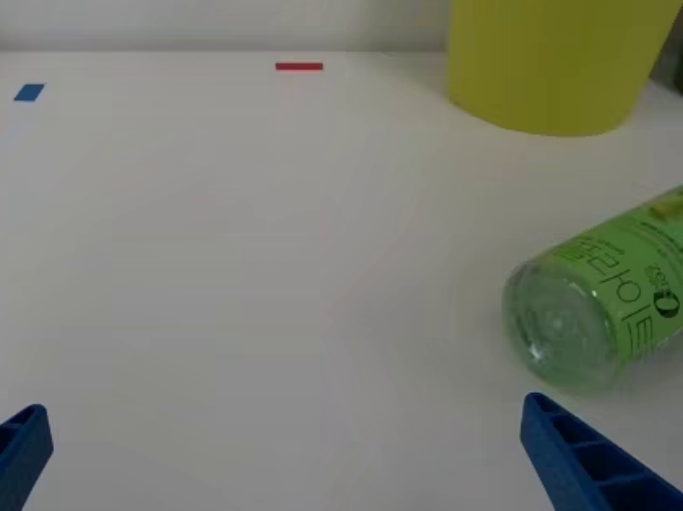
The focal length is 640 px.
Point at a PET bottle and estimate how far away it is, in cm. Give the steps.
Location: (604, 289)
Endpoints: (581, 232), (643, 355)
Size in pixels = √((643 - 581)² + (355 - 232)²) = 138 px
Real size ≈ 6.1 cm
Depth = focal length · real size / size in pixels = 640 · 6.1 / 138 = 28.3 cm
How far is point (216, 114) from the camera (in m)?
0.528
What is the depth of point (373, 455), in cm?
26.9
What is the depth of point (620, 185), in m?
0.444
